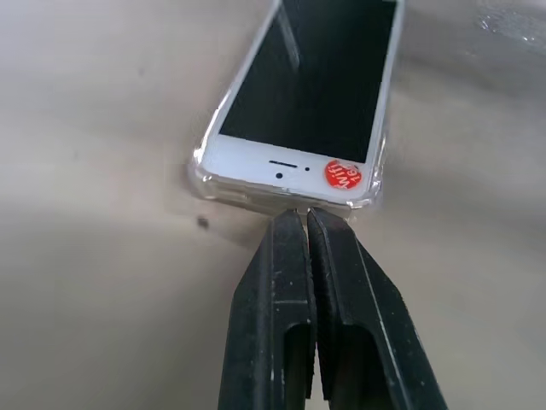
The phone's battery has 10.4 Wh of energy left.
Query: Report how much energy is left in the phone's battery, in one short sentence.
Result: The phone's battery has 10.4 Wh of energy left.
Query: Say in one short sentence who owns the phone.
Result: I can't tell who owns the phone from the photo.
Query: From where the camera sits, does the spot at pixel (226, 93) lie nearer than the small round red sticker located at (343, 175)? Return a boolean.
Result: false
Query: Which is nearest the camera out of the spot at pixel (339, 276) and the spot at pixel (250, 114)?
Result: the spot at pixel (339, 276)
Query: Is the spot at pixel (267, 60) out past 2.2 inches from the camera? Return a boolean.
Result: true
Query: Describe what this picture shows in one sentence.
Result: A white smartphone with a dark screen and a round red sticker lies in a clear case on a pale surface, with the two black jaws of a gripper pointing toward it.
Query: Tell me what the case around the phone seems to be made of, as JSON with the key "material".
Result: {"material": "clear plastic"}
